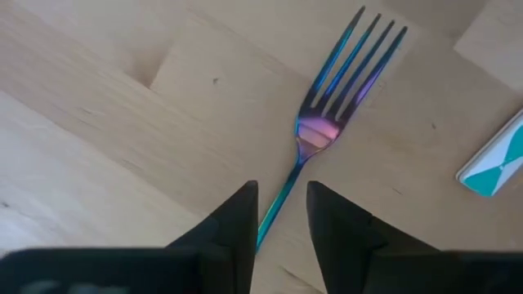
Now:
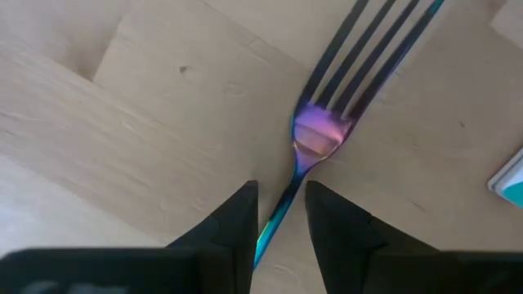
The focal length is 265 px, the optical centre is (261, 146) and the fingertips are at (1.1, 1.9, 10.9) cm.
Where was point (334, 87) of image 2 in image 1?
[329, 95]
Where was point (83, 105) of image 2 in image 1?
[142, 105]
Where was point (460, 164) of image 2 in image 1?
[431, 158]
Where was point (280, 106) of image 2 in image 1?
[286, 110]
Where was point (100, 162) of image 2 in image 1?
[153, 150]
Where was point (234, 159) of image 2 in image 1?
[251, 150]
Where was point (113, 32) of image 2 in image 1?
[166, 53]
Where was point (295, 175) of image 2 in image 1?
[297, 163]
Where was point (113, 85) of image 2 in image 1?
[164, 91]
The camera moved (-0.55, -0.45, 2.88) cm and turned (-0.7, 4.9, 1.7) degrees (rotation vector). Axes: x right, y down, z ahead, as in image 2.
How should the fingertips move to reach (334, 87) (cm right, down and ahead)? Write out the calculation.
In image 1: (329, 95)
Lens distortion: small
With the camera's turn undone = (329, 95) rotated by (0.7, -4.9, -1.7) degrees = (304, 91)
Parallax in x = 304 - 334 = -30 px
Pixels from centre = 304 - 261 = 43 px
Depth = (focal length × move right - pixels from centre × move ahead) / parallax = (265 × (-0.55) - 43 × 2.88) / (-30) = (-145.75 - 123.84) / (-30) = -269.59 / (-30) = 9.0 cm
Right of the camera = (x - centre x) × depth / focal length = (334 - 261) × 9.0 / 265 = 2.5 cm
Down from the camera = (y - centre y) × depth / focal length = (87 - 146) × 9.0 / 265 = -2.0 cm
From the fingertips = (right, down, depth) - fingertips = (2.5, -2.0, 9.0) - (1.1, 1.9, 10.9) = (1.4, -3.9, -1.9) cm
Would closing now pinch that exact spot? no
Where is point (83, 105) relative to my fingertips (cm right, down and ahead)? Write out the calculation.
In image 1: (142, 105)
Lens distortion: small
With the camera's turn undone = (142, 105) rotated by (0.7, -4.9, -1.7) degrees = (112, 104)
Parallax in x = 112 - 83 = 29 px
Pixels from centre = 112 - 261 = -149 px
Depth = (focal length × move right - pixels from centre × move ahead) / parallax = (265 × (-0.55) - (-149) × 2.88) / 29 = (-145.75 - (-429.12)) / 29 = 283.37 / 29 = 9.8 cm
Right of the camera = (x - centre x) × depth / focal length = (83 - 261) × 9.8 / 265 = -6.6 cm
Down from the camera = (y - centre y) × depth / focal length = (105 - 146) × 9.8 / 265 = -1.5 cm
From the fingertips = (right, down, depth) - fingertips = (-6.6, -1.5, 9.8) - (1.1, 1.9, 10.9) = (-7.7, -3.4, -1.1) cm
Would closing now pinch that exact spot? no
